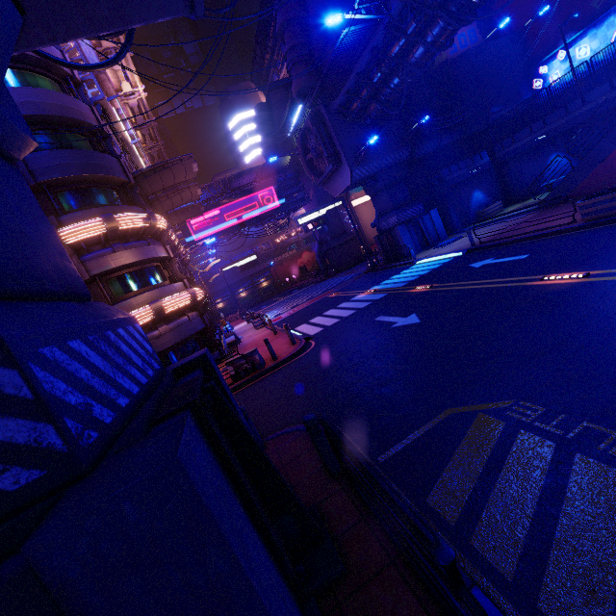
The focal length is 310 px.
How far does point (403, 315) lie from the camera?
39.4 ft

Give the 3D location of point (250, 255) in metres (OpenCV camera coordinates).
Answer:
(-7.49, -6.86, 40.28)

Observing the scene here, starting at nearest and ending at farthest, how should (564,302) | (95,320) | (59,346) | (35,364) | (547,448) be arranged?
(35,364) < (59,346) < (95,320) < (547,448) < (564,302)

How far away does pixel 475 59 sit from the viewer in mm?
25812

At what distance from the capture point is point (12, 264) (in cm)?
270

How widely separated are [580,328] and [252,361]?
1065 cm

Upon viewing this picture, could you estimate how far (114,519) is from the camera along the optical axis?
1470mm

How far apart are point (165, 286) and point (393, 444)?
1523cm

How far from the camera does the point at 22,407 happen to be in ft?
5.90

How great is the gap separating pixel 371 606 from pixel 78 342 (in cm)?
369

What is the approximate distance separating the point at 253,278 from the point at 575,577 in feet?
209

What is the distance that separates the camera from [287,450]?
630cm

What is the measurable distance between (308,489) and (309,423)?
1.12 meters

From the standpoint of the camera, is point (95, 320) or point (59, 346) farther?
point (95, 320)

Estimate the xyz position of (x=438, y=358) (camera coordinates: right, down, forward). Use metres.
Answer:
(3.19, 1.23, 7.53)

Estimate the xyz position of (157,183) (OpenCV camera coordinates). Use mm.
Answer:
(-10576, -8751, 21625)

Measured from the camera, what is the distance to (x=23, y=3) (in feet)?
11.8

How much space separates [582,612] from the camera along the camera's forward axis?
250 cm

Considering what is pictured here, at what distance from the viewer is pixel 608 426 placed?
3.90 metres

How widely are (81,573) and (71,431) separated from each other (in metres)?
0.80

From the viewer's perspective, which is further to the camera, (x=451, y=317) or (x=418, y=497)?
(x=451, y=317)

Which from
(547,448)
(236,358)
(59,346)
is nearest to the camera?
(59,346)

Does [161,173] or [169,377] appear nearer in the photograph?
[169,377]
